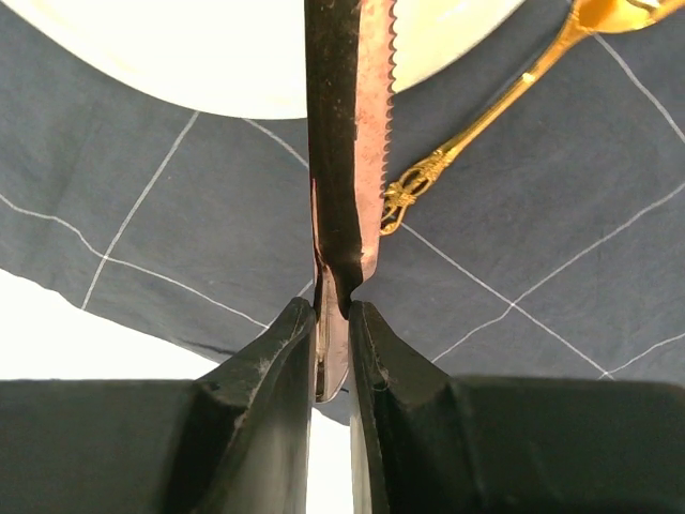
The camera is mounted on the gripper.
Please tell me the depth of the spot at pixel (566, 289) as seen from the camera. 208 millimetres.
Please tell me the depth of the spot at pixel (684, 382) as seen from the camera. 249 millimetres.
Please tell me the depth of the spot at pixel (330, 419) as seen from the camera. 281 millimetres.
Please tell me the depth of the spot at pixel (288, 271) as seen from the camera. 205 millimetres.
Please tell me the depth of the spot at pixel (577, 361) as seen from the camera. 240 millimetres.
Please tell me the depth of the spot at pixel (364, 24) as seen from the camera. 87 millimetres.
